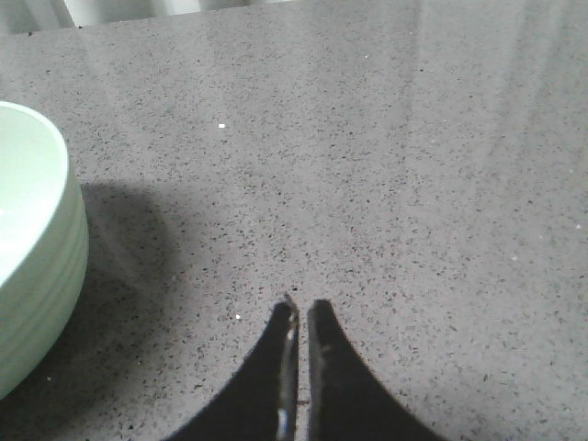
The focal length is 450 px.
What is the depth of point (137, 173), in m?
0.355
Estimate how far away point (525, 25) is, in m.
0.457
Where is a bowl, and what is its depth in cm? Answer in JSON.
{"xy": [32, 266], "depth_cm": 17.8}
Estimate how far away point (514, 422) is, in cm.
20.4
